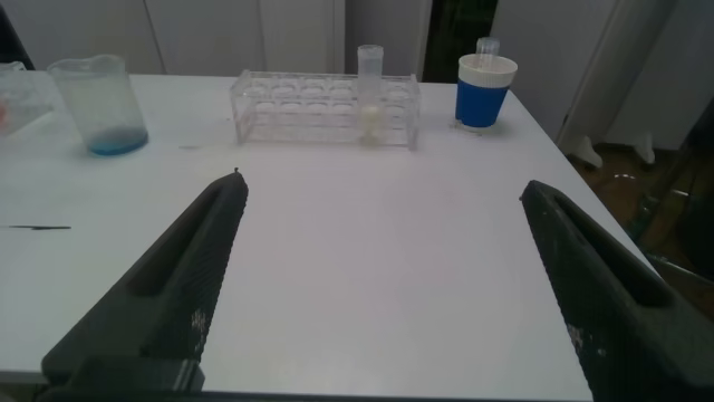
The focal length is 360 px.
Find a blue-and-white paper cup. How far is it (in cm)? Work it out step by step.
Pixel: (484, 83)
Endpoints: (484, 127), (487, 67)
Apparent size = sqrt((487 - 484)**2 + (127 - 67)**2) = 60 px
Real size ~ 8.6 cm
Depth = focal length * real size / apparent size = 360 * 8.6 / 60 = 51.6 cm
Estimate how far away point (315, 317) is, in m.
0.287
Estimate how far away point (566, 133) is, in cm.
158.7
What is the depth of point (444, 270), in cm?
32.5
